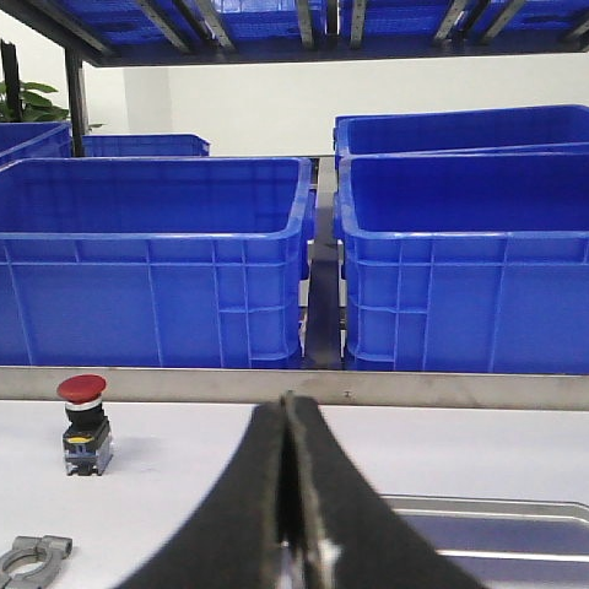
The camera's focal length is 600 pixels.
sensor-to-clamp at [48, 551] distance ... 40.0 centimetres.
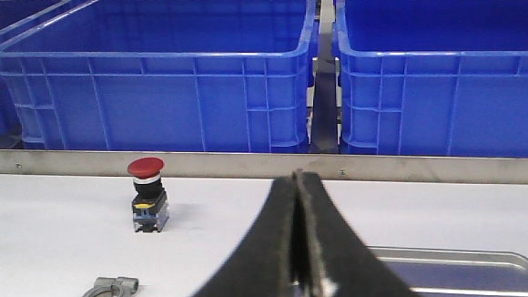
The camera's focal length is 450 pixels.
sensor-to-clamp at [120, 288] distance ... 40.2 centimetres.
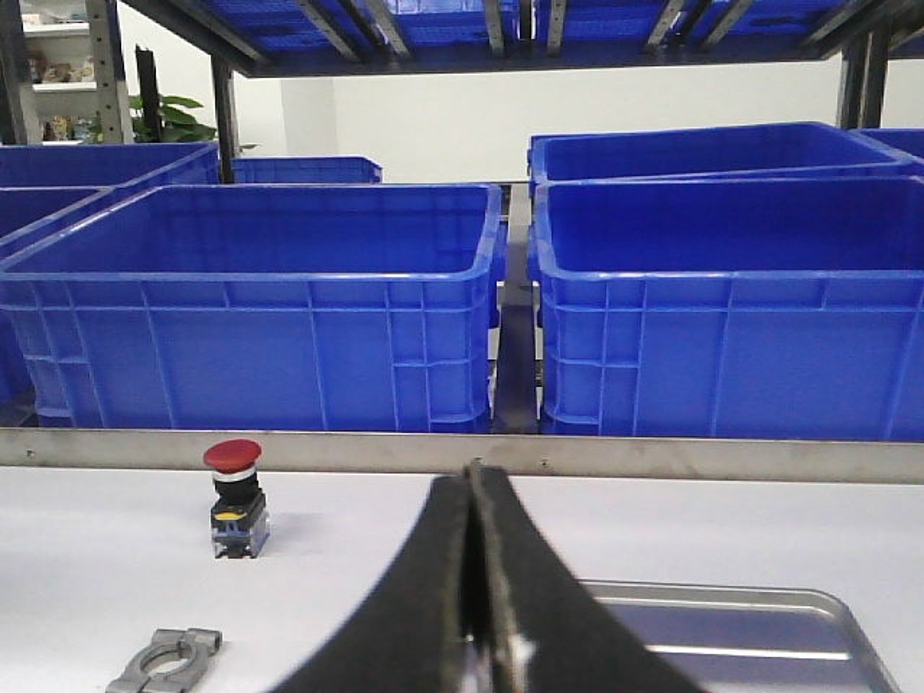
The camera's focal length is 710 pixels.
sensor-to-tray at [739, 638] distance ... 40.7 centimetres.
